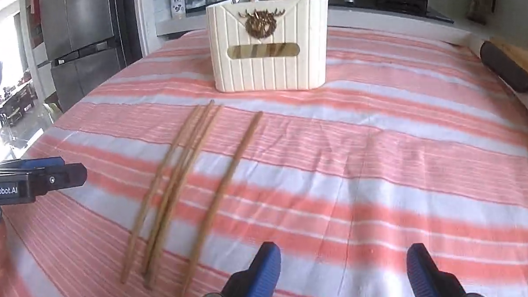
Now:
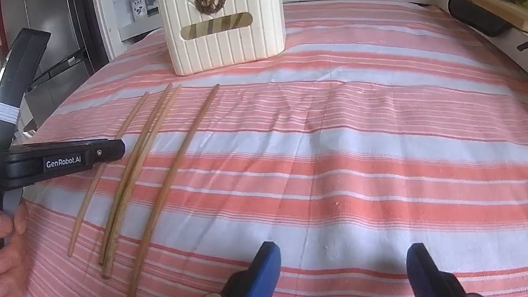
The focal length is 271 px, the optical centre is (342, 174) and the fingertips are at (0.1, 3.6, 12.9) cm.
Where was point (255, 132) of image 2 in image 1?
[299, 171]
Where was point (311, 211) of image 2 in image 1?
[349, 255]
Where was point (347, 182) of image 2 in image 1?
[381, 232]
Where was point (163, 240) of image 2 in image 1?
[211, 262]
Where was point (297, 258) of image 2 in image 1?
[334, 294]
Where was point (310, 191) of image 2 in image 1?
[348, 235]
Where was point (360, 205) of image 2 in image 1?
[390, 254]
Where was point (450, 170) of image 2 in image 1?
[466, 229]
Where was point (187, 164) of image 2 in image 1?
[233, 191]
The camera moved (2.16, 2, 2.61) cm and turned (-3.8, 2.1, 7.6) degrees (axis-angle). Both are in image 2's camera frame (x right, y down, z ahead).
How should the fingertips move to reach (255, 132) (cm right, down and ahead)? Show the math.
Match in image 1: (299, 171)
Lens distortion: too large to triangulate
Depth by eye ~ 20.4 cm
Right of the camera ~ -6.8 cm
Down from the camera ~ -3.3 cm
From the fingertips = (right, down, depth) - fingertips = (-6.8, -3.3, 20.4) - (0.1, 3.6, 12.9) = (-6.9, -6.9, 7.5) cm
Between the fingers? no
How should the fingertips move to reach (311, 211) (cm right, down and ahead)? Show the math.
Match in image 1: (349, 255)
Lens distortion: small
Corrected for the turn = (349, 255) rotated by (3.8, -2.1, -7.6) degrees = (348, 235)
Disparity in x = 348 - 311 = 37 px
Pixels from centre = 348 - 342 = 6 px
Depth = (focal length * move right - pixels from centre * move ahead) / disparity = (271 * 2.16 - 6 * 2.61) / 37 = (585.36 - 15.66) / 37 = 569.7 / 37 = 15.4 cm
Right of the camera = (x - centre x) * depth / focal length = (311 - 342) * 15.4 / 271 = -1.8 cm
Down from the camera = (y - centre y) * depth / focal length = (211 - 174) * 15.4 / 271 = 2.1 cm
From the fingertips = (right, down, depth) - fingertips = (-1.8, 2.1, 15.4) - (0.1, 3.6, 12.9) = (-1.9, -1.5, 2.5) cm
Between the fingers? no
